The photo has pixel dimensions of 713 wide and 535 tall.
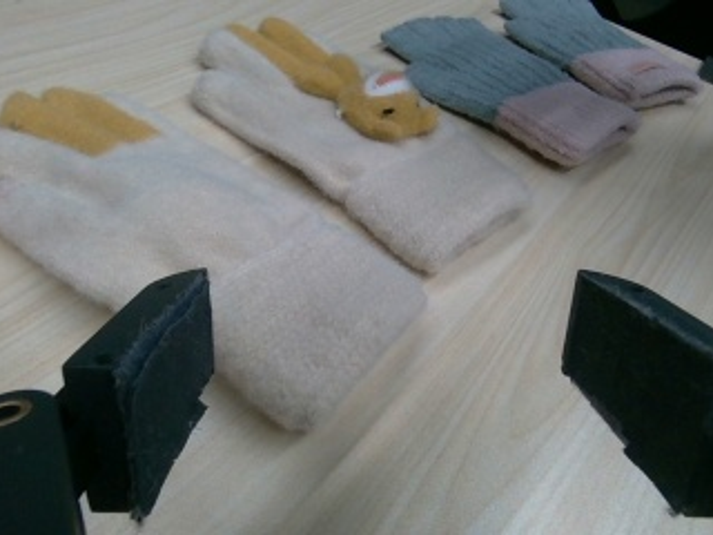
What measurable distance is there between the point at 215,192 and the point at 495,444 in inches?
5.19

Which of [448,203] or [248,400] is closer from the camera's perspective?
[248,400]

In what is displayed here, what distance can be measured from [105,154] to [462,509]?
0.184m

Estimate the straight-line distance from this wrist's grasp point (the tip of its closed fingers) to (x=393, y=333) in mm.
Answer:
44

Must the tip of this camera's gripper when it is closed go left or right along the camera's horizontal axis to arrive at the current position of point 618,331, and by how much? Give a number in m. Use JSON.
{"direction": "right", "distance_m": 0.037}

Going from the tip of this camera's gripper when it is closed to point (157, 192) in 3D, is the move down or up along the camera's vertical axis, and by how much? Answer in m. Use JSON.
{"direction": "up", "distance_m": 0.035}

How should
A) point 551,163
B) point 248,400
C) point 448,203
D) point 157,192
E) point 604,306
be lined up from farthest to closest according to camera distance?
point 551,163 → point 448,203 → point 157,192 → point 248,400 → point 604,306

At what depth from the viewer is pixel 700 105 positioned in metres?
0.341

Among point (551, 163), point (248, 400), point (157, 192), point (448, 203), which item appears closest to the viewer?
point (248, 400)

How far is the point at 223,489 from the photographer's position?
135 millimetres

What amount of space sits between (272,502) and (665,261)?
0.203 metres

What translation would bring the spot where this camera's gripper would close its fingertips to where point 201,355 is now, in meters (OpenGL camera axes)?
(-0.036, -0.009, 0.024)

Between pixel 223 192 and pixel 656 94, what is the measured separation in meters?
0.293

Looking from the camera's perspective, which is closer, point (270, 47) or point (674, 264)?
point (674, 264)

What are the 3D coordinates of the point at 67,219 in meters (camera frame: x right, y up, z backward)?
(-0.105, 0.017, -0.172)

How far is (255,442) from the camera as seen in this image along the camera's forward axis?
145mm

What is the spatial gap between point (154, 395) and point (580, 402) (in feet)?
0.496

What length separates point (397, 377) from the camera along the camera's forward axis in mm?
167

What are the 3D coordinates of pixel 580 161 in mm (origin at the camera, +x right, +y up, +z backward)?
(114, 54, -248)

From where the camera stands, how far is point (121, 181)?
0.592 feet

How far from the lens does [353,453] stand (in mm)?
148

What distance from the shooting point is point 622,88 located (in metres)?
0.306

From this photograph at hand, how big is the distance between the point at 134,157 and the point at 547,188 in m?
0.195

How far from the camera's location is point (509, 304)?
19.6cm

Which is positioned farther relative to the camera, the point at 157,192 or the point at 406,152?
the point at 406,152

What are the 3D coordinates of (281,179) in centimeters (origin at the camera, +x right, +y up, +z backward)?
(-3.4, 4.1, -22.2)

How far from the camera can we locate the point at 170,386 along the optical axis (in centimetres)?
7.7
